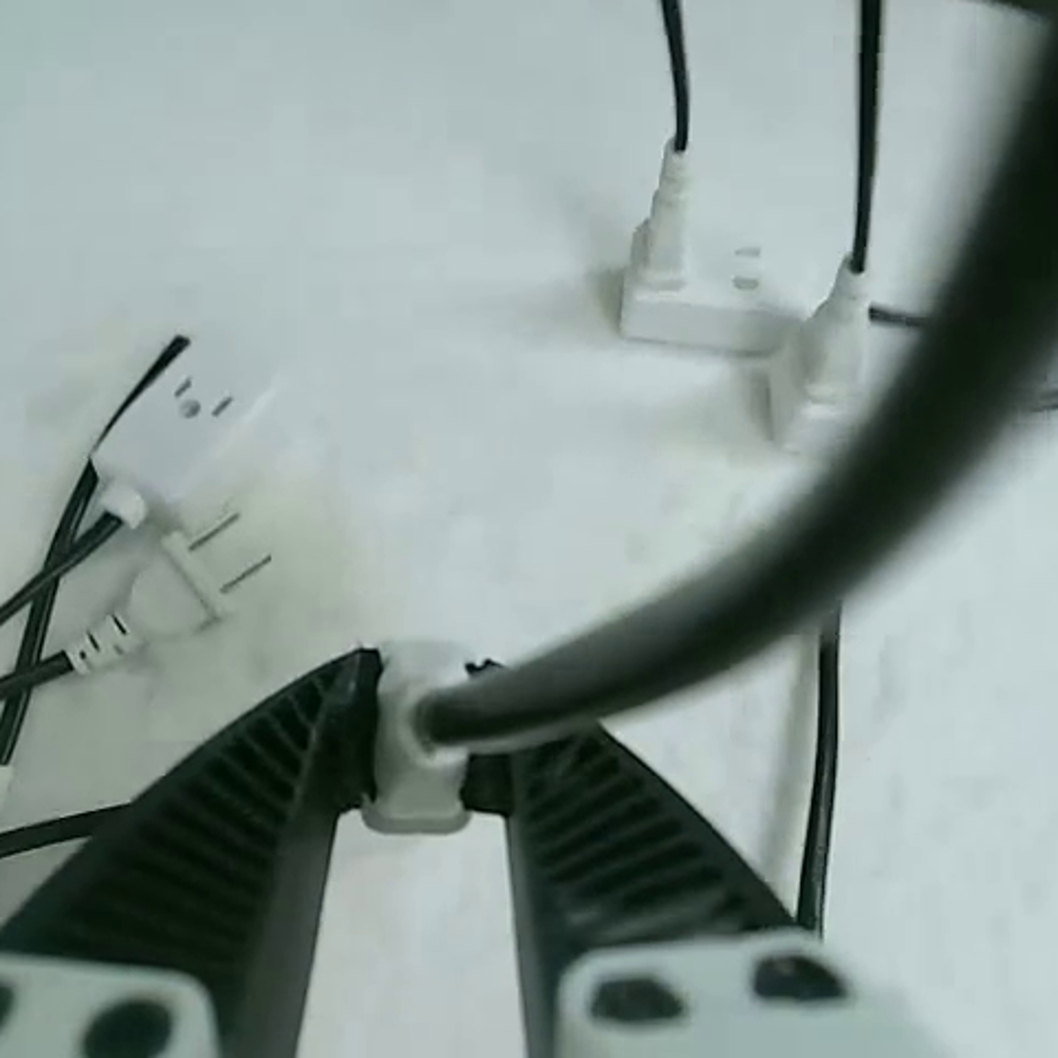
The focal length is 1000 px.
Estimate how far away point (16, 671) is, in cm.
23.4
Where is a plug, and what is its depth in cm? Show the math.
Pixel: (816, 369)
Edges: (775, 352), (866, 356)
Apparent size = sqrt((866 - 775)^2 + (356 - 352)^2) = 91 px
Physical size: about 2.4 cm
Distance from the camera = focal length * physical size / apparent size = 1000 * 2.4 / 91 = 26.4 cm
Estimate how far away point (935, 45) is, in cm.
32.1
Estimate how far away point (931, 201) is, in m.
0.296
